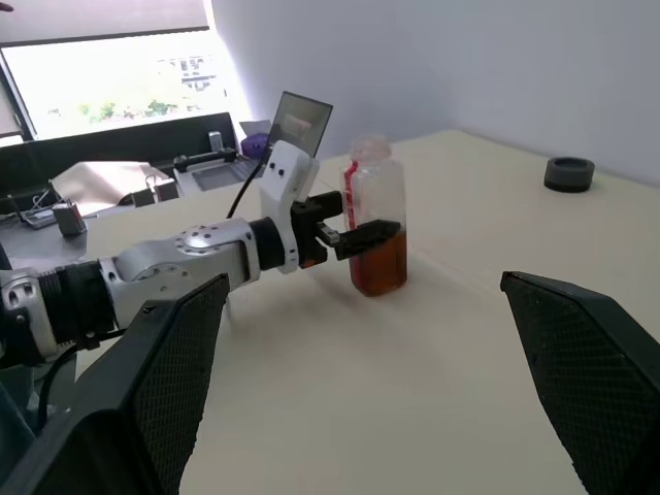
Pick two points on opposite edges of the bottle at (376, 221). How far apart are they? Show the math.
True size: about 15.3 cm
Edges: (368, 137), (384, 293)
Size in the image = sqrt((384 - 368)^2 + (293 - 137)^2) = 157 px
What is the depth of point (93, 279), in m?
0.281
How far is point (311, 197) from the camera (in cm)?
38.6
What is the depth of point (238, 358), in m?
0.347
